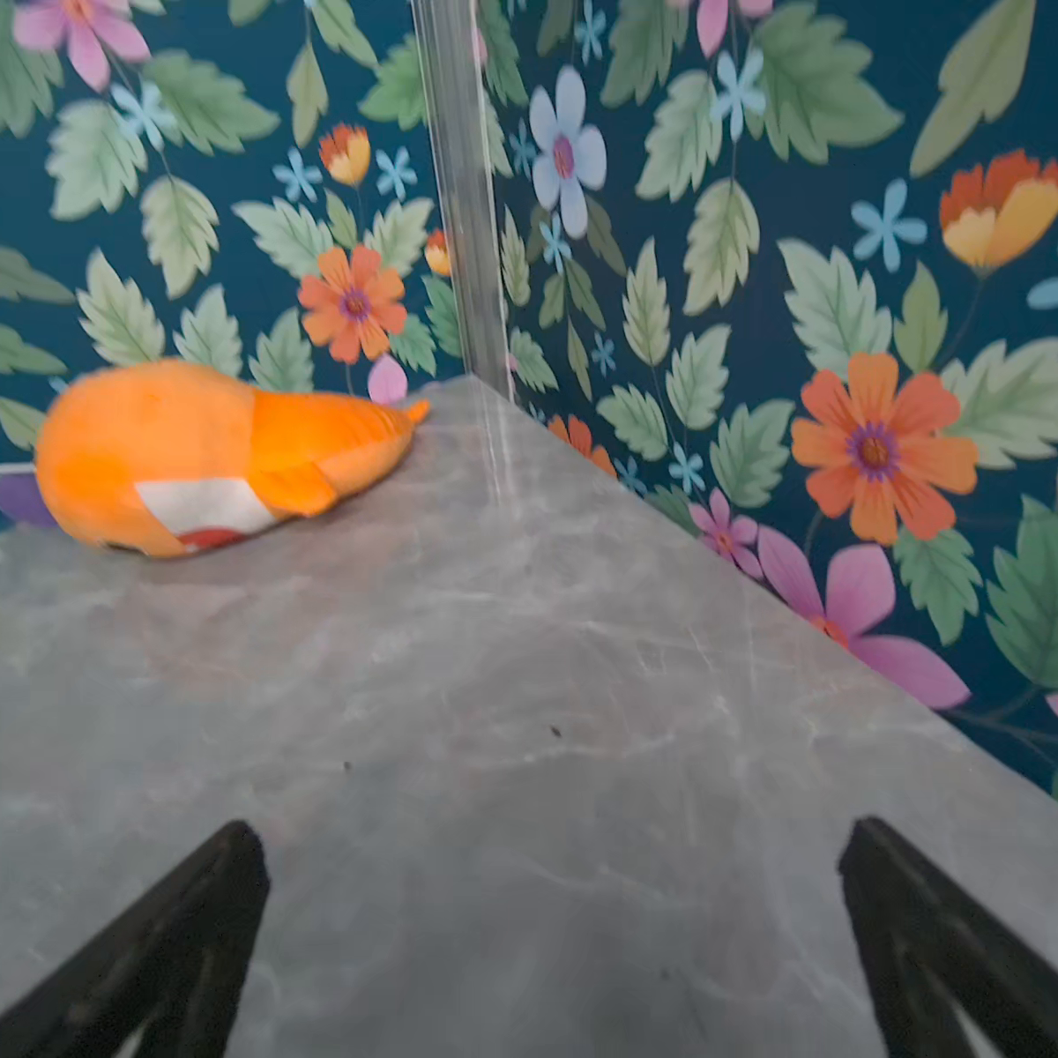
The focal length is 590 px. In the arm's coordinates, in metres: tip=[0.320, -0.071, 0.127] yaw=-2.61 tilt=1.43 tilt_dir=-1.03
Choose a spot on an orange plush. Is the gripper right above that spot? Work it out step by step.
Orange plush: at (203, 460)
Where the gripper would land: below the picture
Offset right in the picture ≈ -0.178 m
Offset up in the picture ≈ 0.217 m
Picture right, in the arm's axes = (cos(yaw), sin(yaw)) = (cos(-2.61), sin(-2.61)) = (-0.862, -0.507)
Picture up, in the arm's axes = (-sin(yaw), cos(yaw)) = (0.507, -0.862)
Move = offset right × picture right + offset up × picture up = -0.178 × (-0.862, -0.507) + 0.217 × (0.507, -0.862) = (0.263, -0.097) m
New position = tip + move = (0.320, -0.071) + (0.263, -0.097) = (0.583, -0.168) m
Distance to move = √(0.263² + (-0.097)²) = 0.280 m
Lined up (within 0.02 m)? 0.280 ≥ 0.02, so no
